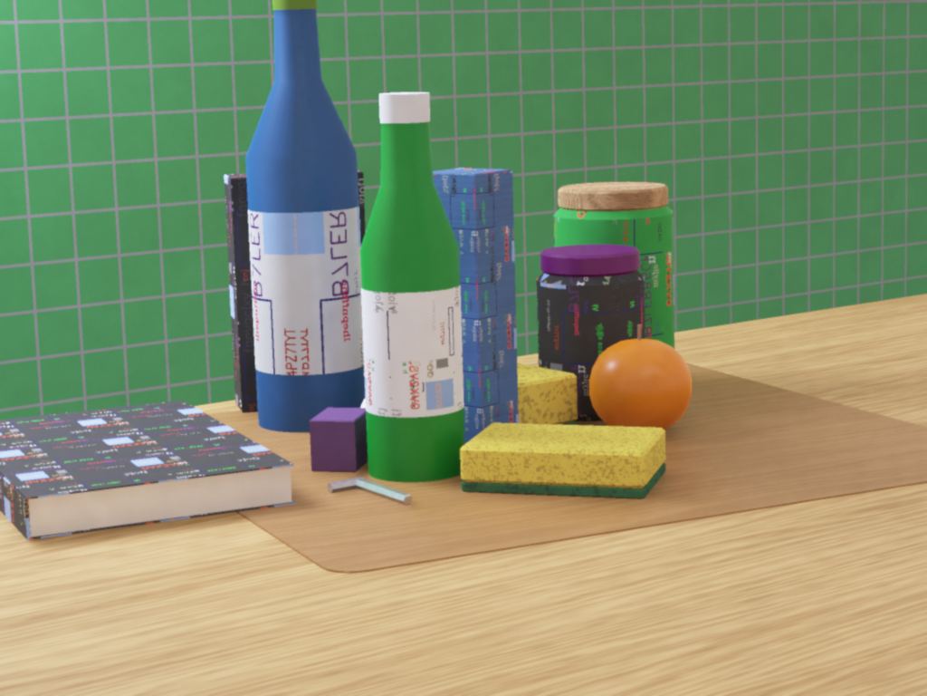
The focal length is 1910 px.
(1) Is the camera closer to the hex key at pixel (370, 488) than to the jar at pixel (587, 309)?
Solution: yep
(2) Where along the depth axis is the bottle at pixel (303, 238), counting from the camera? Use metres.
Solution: 1.28 m
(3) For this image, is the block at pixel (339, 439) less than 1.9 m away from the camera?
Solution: yep
